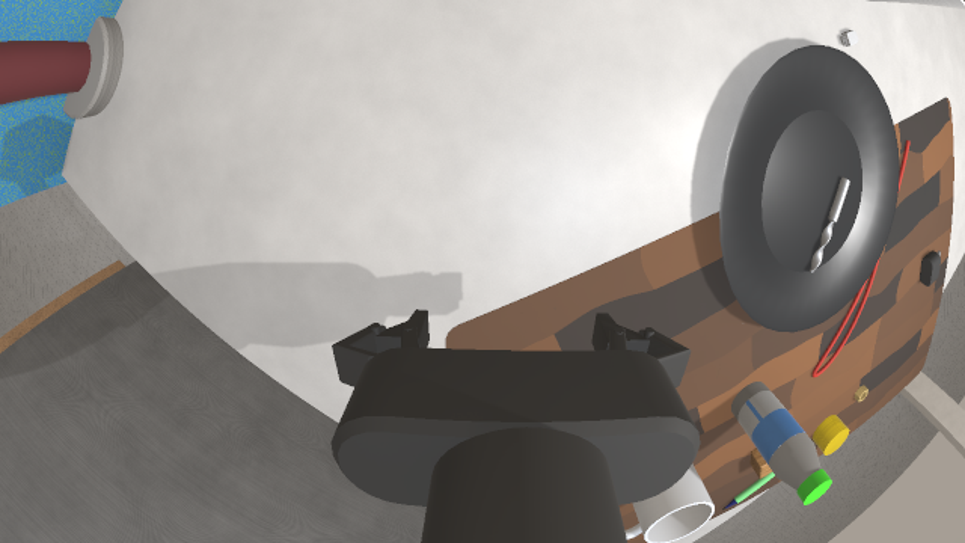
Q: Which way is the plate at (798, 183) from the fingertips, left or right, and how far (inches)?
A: Something like 9.0 in right.
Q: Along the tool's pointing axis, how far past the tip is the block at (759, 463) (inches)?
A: 2.4 in along the approach axis.
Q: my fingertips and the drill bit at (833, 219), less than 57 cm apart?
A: yes
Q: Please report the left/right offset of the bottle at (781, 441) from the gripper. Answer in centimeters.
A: 23.7 cm right to line up with the bottle at (781, 441).
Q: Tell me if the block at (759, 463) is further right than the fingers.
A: yes
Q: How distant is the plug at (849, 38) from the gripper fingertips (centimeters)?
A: It measures 35.9 cm.
